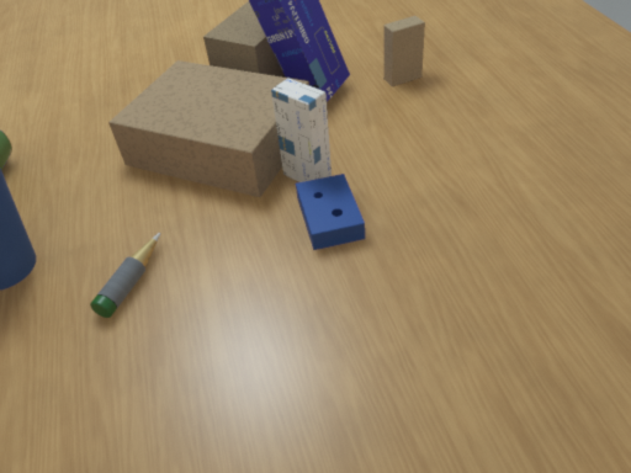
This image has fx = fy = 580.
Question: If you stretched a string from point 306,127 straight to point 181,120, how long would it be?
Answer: About 13.0 centimetres

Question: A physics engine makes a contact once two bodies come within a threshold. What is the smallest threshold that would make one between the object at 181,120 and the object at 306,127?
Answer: About 0.6 centimetres

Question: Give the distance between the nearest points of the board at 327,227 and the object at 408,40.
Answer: About 18.0 centimetres

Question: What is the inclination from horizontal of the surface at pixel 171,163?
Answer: About 90 degrees

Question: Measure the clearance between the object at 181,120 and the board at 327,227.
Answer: About 3.3 centimetres

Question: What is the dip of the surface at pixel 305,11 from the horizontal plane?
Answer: About 68 degrees

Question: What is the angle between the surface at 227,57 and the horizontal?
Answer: About 90 degrees

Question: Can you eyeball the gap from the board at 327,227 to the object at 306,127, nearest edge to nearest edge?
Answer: About 0.5 centimetres

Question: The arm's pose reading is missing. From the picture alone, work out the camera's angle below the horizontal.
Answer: About 45 degrees

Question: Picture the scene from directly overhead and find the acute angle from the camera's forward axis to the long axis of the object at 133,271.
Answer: About 26 degrees

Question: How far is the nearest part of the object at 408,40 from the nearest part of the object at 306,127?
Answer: About 16.3 centimetres

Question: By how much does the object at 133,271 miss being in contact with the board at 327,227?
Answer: About 12.5 centimetres

